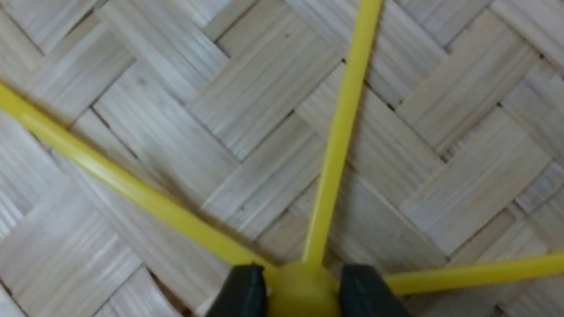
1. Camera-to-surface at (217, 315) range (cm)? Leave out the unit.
9.5
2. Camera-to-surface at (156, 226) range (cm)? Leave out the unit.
14.6
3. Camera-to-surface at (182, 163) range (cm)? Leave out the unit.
14.3
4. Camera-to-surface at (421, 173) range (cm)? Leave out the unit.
13.8
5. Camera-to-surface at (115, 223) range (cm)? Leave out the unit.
14.6
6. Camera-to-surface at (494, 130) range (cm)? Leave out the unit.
13.5
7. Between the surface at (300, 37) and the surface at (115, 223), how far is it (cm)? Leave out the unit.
6.0
